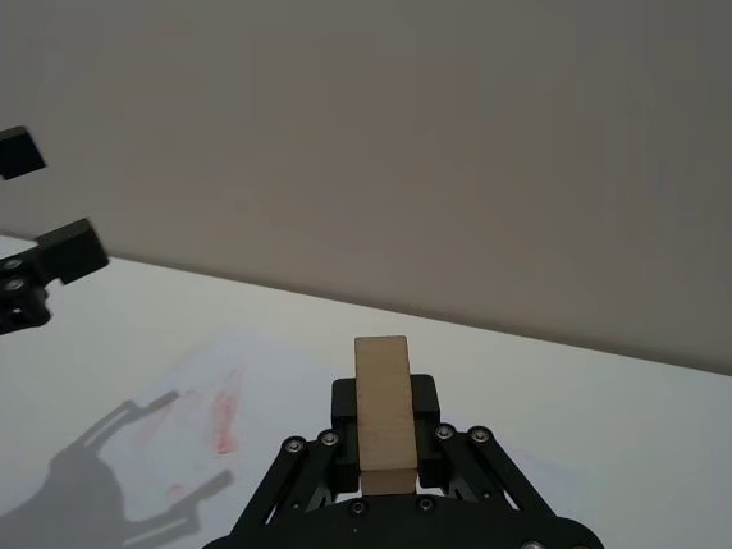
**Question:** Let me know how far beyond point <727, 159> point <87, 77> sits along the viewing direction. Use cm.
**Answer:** 13.1 cm

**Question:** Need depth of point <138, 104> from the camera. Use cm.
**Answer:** 40.2 cm

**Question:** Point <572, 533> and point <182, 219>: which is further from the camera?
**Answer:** point <182, 219>

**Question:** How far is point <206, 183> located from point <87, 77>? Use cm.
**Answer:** 12.4 cm

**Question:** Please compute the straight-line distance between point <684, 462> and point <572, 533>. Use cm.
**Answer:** 25.8 cm

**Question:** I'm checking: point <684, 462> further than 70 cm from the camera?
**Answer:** no

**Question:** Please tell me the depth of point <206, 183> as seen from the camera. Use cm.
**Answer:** 42.5 cm

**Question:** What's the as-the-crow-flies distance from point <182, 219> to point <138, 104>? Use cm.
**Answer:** 10.5 cm

